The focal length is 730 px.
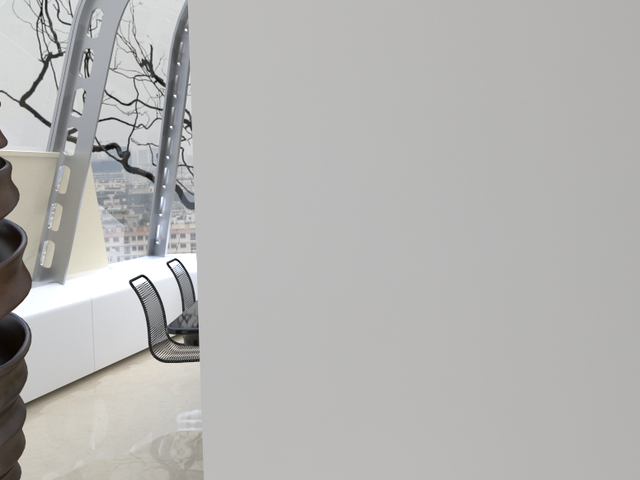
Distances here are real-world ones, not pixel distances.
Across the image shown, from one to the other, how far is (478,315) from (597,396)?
5cm

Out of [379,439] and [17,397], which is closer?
[379,439]

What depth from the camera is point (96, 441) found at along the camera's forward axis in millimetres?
4213

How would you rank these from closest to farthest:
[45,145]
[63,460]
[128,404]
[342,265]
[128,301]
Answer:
[342,265] → [63,460] → [128,404] → [45,145] → [128,301]

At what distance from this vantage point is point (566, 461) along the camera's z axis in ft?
0.85

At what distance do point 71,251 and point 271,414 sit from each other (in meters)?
6.06

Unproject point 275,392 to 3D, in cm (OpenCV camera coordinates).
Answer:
(-2, 6, 28)

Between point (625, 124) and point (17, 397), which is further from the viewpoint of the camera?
point (17, 397)

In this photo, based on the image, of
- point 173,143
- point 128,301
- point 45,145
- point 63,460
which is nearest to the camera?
point 63,460

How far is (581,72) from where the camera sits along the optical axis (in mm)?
248

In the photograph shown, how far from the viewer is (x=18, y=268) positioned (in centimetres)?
275

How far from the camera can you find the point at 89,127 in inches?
212

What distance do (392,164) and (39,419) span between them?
4862 millimetres

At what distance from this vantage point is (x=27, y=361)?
4805mm

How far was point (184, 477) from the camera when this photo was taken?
3.68 m

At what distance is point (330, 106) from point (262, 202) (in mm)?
44

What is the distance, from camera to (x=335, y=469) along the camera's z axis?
0.92ft

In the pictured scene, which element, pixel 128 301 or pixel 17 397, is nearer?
pixel 17 397

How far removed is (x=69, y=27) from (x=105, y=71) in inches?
15.4

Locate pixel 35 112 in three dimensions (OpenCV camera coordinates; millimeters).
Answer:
(-2028, -907, 5155)

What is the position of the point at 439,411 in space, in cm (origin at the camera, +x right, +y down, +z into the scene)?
(4, 6, 27)

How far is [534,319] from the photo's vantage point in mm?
258

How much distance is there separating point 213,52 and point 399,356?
0.44 feet
